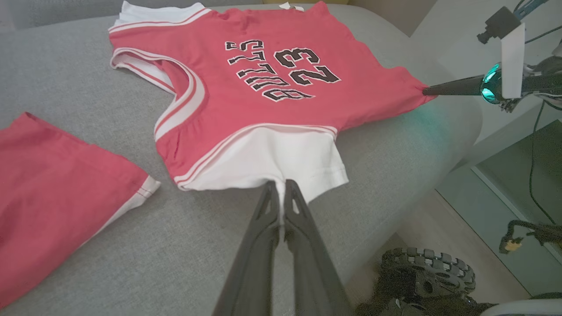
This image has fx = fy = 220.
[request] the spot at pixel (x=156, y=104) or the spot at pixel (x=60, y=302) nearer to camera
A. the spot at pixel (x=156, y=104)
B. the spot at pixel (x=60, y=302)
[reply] B
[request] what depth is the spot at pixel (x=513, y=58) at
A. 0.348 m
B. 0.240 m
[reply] B
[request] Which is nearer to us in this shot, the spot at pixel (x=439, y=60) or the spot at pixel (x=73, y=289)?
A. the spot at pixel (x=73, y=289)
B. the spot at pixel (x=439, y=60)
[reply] A
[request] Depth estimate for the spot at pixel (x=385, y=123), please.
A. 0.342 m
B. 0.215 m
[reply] A
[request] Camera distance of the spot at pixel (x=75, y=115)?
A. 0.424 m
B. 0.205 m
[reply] B
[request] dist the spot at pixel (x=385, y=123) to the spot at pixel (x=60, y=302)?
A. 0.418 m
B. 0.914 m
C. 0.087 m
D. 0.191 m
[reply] A
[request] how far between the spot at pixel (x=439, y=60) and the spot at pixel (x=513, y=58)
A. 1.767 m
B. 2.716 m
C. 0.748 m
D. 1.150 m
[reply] C
